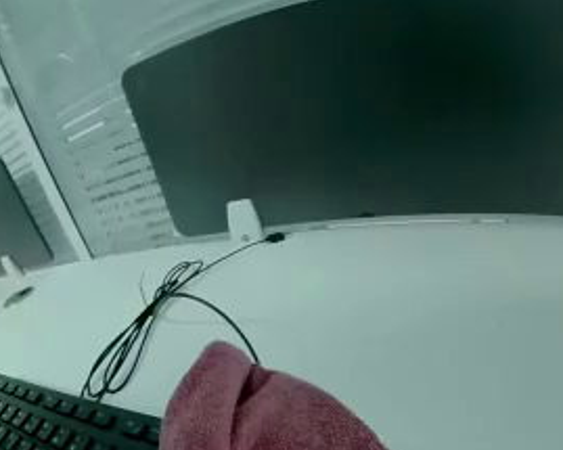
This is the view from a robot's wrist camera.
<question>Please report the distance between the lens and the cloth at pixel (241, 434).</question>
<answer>0.092 m</answer>
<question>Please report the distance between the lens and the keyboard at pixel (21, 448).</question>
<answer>0.125 m</answer>
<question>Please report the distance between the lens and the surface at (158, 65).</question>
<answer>0.362 m</answer>
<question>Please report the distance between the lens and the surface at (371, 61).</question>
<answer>0.333 m</answer>
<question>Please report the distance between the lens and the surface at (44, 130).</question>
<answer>0.459 m</answer>
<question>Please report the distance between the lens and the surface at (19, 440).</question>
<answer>0.134 m</answer>
